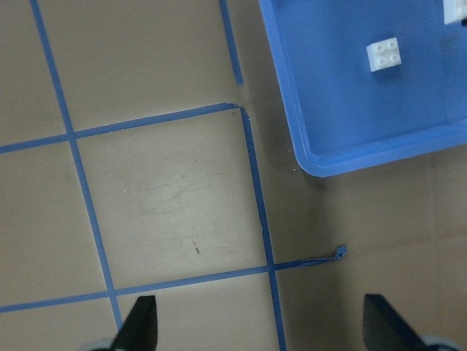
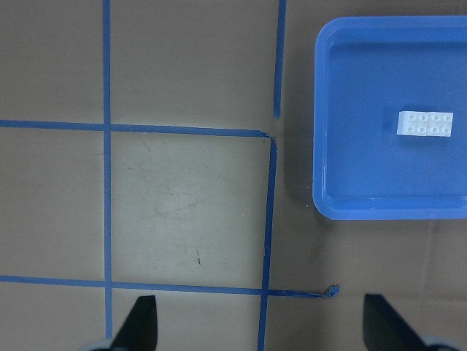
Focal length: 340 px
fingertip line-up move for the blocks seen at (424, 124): 9.5 inches right, 3.8 inches up
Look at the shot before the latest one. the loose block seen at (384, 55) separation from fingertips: 15.4 inches
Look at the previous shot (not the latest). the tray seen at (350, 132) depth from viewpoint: 18.3 inches
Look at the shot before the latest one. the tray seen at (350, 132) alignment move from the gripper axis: 5.7 inches right, 3.4 inches up
